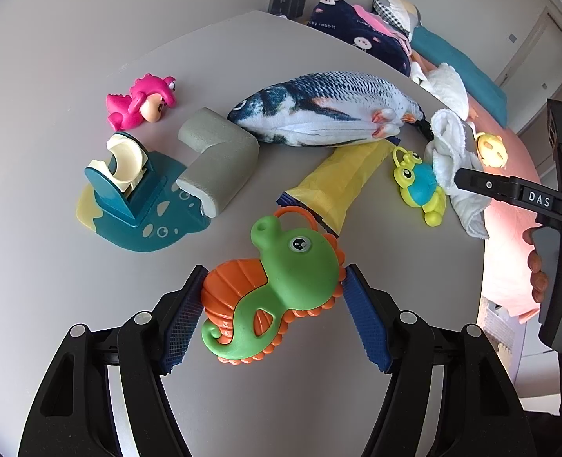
**Please tell me the depth of the point at <331, 184> as seen from the camera. Give it in centimeters.**
15.9

**The point at <118, 300> and the point at <449, 300>: which is further from the camera?**
point at <449, 300>

**Guess how far the point at <350, 107> is from the lens. Give it in centimeters.**
16.4

**For this image, determine the depth of the point at <197, 188>. Give it in centimeters.**
13.2

**Depth of the point at <448, 210> from the viewer, in centimeters?**
21.6

**What's the distance to the point at <437, 333> from the camera position, in centimeters?**
7.0

